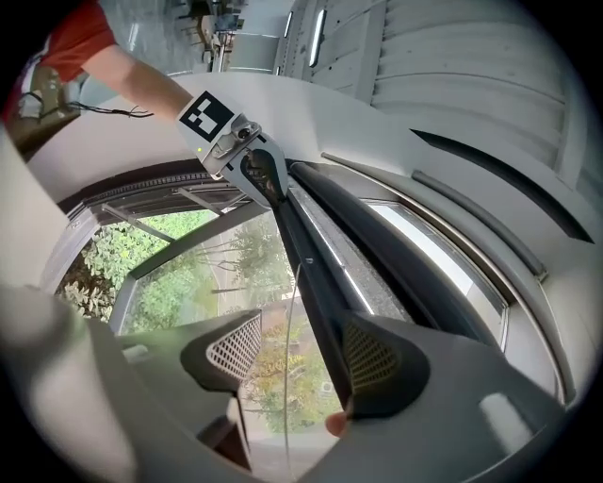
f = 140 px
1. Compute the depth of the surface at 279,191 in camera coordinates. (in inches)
The depth is 8.7 inches.
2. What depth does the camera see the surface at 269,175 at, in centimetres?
Maybe 22.8 centimetres.
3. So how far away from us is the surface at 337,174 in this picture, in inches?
19.7 inches.
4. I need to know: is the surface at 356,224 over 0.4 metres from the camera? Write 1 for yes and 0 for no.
0
